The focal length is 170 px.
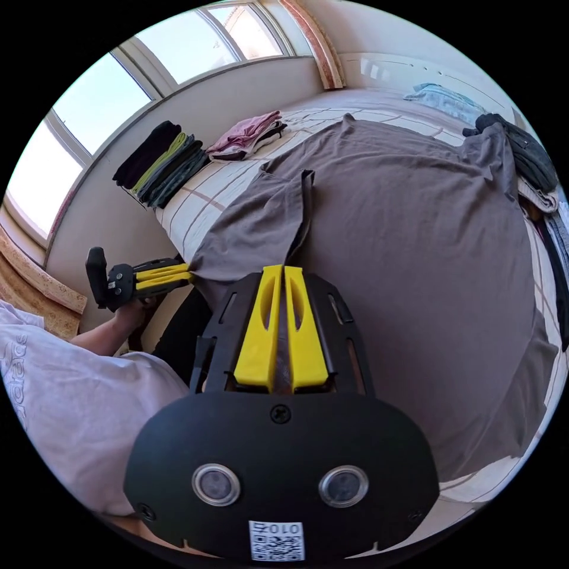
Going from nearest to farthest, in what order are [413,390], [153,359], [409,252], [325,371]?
[325,371]
[413,390]
[409,252]
[153,359]

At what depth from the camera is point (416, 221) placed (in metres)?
0.159

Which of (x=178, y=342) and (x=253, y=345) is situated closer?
(x=253, y=345)

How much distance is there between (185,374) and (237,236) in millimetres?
302

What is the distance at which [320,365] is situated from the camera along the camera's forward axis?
64 mm

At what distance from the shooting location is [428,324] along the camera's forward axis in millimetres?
118

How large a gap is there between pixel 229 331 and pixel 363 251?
0.523 ft

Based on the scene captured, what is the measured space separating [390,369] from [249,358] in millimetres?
130

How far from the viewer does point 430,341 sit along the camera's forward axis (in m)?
0.113

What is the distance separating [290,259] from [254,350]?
0.142 meters

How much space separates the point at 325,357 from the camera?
0.221ft

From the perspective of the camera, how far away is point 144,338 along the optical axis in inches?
44.35

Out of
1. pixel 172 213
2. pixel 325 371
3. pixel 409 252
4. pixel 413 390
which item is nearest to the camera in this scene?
pixel 325 371

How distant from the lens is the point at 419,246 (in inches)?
5.81

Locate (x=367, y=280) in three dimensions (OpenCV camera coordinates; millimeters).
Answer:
(83, -10, 157)

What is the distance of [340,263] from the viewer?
0.174 meters

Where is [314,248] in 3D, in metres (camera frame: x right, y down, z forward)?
(0.034, -0.049, 0.191)

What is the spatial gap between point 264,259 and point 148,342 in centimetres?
151.4

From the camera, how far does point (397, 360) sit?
12.1cm

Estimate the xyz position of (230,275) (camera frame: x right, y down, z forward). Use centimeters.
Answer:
(-8.0, -2.1, 23.3)

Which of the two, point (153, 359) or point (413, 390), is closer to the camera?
point (413, 390)

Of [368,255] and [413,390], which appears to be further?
[368,255]

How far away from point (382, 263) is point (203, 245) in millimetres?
276
